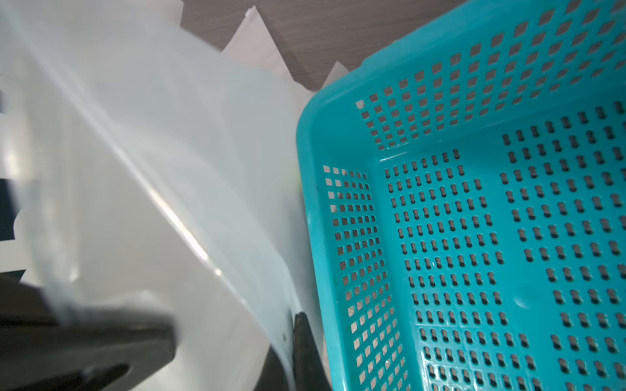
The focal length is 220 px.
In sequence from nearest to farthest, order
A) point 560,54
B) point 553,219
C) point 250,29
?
point 560,54 → point 553,219 → point 250,29

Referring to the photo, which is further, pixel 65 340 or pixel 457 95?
pixel 457 95

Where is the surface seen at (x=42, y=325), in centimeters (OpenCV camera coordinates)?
(-9.0, 4.2, 7.6)

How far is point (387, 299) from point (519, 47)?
0.21 meters

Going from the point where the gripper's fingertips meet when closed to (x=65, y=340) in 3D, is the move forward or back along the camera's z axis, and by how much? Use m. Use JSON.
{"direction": "back", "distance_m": 0.023}

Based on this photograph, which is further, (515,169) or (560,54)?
(515,169)

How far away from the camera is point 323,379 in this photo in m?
0.06

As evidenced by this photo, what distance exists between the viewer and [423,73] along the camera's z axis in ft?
0.49

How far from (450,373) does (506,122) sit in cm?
21.6

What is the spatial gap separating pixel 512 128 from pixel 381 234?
14.1 cm

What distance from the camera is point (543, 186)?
0.18 m

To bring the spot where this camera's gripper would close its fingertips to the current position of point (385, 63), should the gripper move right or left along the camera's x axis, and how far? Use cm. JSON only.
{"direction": "right", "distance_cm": 5.6}

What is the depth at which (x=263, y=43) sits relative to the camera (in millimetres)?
351

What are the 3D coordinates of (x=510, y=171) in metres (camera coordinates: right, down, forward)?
(0.179, -0.020, 0.187)

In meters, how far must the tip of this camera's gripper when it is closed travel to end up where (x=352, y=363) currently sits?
0.09

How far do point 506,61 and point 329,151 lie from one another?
0.13m

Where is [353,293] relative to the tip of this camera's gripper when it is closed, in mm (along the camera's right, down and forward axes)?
(42, 22, 82)

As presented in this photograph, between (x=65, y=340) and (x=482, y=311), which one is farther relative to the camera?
(x=482, y=311)

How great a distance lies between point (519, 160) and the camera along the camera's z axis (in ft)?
0.61

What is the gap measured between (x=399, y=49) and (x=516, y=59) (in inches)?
3.08

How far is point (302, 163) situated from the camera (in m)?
0.17

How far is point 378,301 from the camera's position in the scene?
0.660ft

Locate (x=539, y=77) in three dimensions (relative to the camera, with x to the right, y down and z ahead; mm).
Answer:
(170, -80, 156)

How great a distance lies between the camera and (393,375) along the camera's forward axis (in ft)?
0.63

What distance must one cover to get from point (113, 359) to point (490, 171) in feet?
0.89

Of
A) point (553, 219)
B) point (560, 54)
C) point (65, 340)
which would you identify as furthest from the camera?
point (553, 219)

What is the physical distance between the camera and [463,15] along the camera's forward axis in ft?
0.41
